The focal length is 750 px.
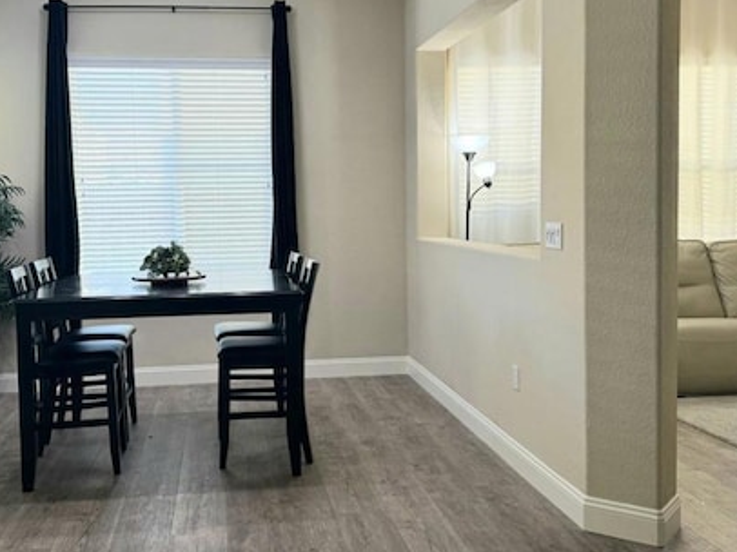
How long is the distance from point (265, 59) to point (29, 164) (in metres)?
1.82

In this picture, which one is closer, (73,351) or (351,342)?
(73,351)

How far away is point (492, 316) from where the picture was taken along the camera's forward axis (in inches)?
155

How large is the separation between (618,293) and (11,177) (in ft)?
13.5

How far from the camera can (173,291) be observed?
11.6 ft

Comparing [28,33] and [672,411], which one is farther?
[28,33]

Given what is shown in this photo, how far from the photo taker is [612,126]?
2.79 m

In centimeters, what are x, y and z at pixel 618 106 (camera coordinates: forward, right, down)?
(278, 90, -62)

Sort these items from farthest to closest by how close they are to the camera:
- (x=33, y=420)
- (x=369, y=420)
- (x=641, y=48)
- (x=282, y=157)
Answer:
(x=282, y=157) → (x=369, y=420) → (x=33, y=420) → (x=641, y=48)

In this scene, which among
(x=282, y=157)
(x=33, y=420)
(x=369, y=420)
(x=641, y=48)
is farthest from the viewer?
(x=282, y=157)

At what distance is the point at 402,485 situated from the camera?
342 cm

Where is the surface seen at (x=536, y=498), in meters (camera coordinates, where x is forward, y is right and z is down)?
(3.28, 0.70, 0.93)

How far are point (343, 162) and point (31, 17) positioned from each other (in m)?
2.41

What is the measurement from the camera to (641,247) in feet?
9.01

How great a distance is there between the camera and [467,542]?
286 cm

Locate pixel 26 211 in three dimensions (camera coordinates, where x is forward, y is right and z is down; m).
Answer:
(5.10, -2.39, -0.45)

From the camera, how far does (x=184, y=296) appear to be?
3395 mm

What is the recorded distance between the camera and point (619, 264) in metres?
2.80

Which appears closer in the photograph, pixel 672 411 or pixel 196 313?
pixel 672 411

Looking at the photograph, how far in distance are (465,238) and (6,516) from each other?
3228mm

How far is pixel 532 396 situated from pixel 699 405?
1.78m

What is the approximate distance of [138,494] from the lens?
10.8ft

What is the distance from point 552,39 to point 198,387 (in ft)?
11.2
